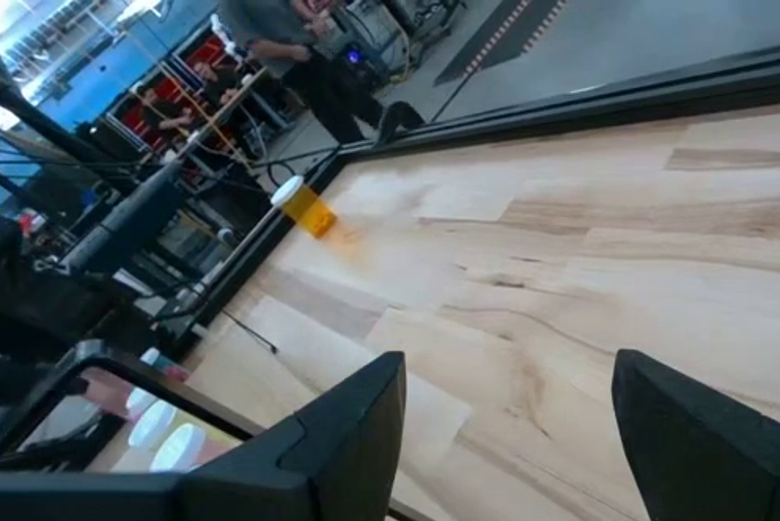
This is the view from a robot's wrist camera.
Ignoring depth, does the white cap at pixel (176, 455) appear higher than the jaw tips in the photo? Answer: no
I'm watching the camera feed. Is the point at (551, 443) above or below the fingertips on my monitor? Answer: below
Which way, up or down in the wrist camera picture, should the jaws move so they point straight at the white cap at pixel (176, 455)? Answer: down
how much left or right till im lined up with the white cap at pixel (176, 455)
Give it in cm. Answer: left by 15.6
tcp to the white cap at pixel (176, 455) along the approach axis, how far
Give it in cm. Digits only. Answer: 11.5
